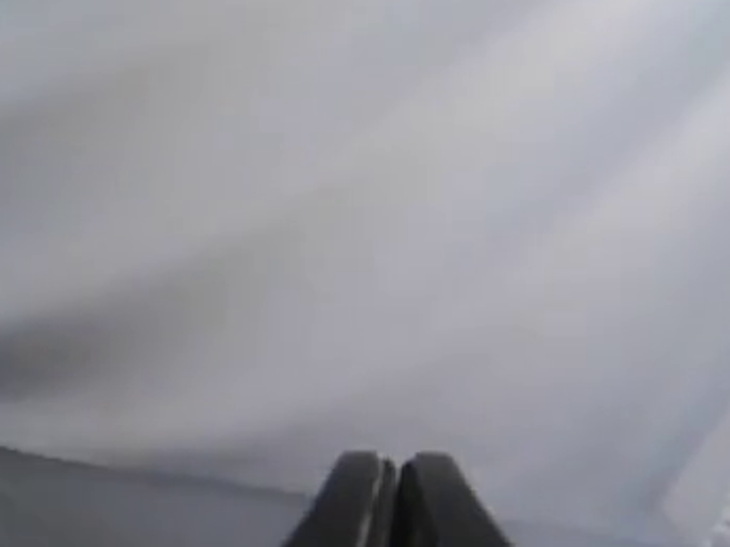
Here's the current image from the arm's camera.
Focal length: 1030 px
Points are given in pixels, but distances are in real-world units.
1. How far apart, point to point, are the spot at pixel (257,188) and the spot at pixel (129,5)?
Roughly 0.176 meters.
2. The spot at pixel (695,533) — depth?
Roughly 0.823 meters.
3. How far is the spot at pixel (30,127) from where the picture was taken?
Roughly 0.912 meters.
